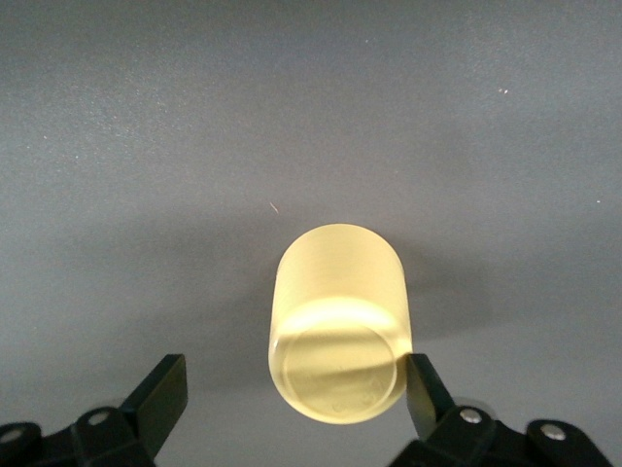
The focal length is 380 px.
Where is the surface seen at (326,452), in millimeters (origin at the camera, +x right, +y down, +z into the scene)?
(8, 148, 253)

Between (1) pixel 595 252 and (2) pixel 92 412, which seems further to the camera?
(1) pixel 595 252

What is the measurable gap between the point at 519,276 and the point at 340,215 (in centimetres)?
11.1

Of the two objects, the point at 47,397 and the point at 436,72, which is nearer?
the point at 436,72

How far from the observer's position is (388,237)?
21.4 centimetres

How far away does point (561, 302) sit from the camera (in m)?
0.220

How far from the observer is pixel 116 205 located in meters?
0.214

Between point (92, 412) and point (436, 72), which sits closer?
point (92, 412)

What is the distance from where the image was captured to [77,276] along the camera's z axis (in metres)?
0.226

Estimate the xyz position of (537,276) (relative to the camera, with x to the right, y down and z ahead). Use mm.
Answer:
(131, 24, 217)

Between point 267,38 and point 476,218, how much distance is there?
147mm

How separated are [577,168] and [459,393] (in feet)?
0.493

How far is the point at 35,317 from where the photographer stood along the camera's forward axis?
9.19 inches

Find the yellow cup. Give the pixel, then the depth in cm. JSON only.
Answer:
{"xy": [337, 321], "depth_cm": 13.7}

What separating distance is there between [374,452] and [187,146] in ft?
0.751

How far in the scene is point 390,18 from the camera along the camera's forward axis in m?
0.186

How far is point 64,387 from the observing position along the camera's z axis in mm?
246

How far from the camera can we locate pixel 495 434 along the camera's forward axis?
9.9 cm
